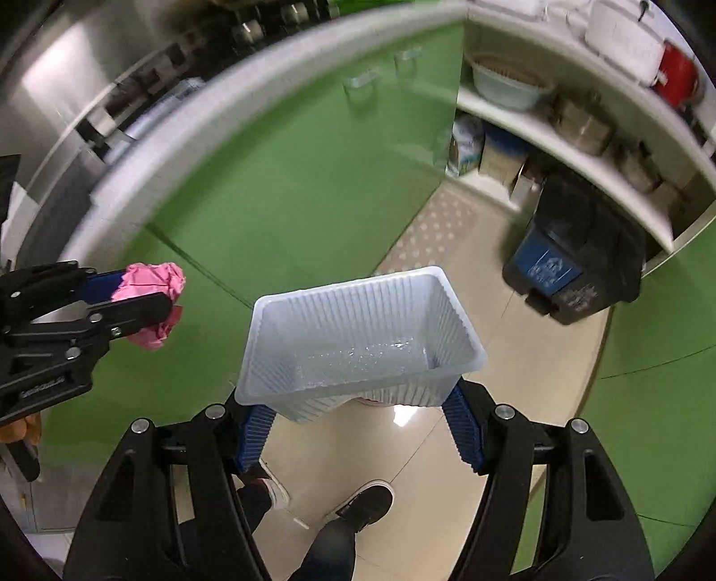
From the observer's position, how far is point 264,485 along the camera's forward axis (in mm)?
652

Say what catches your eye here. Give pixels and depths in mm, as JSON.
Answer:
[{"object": "translucent white plastic tray", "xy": [358, 331], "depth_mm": 123}, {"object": "pink paper ball", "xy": [155, 277], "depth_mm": 129}]

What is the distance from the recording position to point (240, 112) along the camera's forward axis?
0.21m

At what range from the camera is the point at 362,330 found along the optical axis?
0.12 m

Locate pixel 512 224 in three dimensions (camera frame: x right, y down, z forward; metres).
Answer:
(0.637, -0.272, 0.992)

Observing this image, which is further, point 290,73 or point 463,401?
point 290,73

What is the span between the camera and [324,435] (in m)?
0.78

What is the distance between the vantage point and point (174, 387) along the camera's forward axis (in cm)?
34.9

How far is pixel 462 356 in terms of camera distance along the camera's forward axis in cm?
8.3

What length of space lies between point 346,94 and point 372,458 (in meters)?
0.91

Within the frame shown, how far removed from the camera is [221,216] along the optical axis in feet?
0.94

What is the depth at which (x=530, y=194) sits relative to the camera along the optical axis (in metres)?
0.81

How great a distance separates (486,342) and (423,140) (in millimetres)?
660

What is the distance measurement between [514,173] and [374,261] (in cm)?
63.8

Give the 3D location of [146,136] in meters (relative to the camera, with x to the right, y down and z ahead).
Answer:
(-0.234, -0.169, 0.198)

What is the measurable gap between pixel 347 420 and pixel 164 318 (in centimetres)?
77.3

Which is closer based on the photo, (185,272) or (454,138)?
(185,272)

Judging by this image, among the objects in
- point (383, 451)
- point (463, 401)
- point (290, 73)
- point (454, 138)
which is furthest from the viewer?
point (454, 138)
